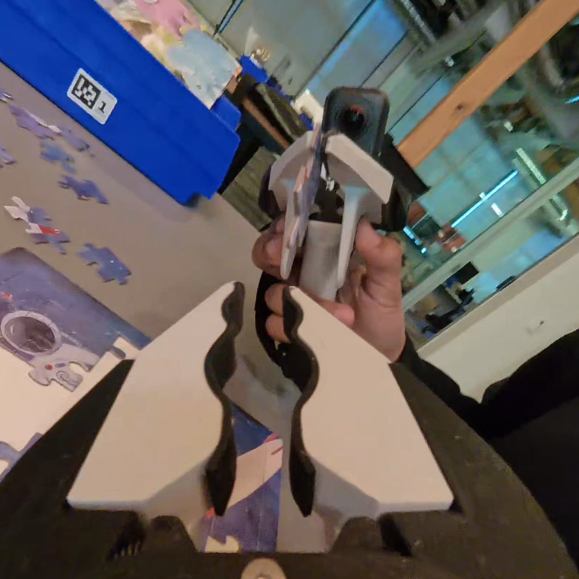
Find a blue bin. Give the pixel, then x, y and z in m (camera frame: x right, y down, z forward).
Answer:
(54, 36), at (-0.219, -0.228, 0.362)

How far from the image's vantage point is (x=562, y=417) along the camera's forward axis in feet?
0.878

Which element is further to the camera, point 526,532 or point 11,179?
point 11,179

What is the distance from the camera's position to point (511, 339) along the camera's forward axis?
288.0 centimetres

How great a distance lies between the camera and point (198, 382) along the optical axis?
0.085m

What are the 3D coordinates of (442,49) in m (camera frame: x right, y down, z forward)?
(1.674, -2.593, 4.609)

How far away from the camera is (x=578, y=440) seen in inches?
9.55

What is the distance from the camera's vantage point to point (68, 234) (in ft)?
0.864

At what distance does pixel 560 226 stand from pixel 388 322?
4862 mm

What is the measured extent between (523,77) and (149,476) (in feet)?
14.922

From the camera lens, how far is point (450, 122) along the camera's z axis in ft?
8.896

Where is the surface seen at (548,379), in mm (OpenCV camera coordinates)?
(219, 81, 328)

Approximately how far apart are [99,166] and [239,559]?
0.401 m

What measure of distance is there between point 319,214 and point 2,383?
194 mm

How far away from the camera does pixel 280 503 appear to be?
228 millimetres

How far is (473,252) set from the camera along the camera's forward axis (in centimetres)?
403.7
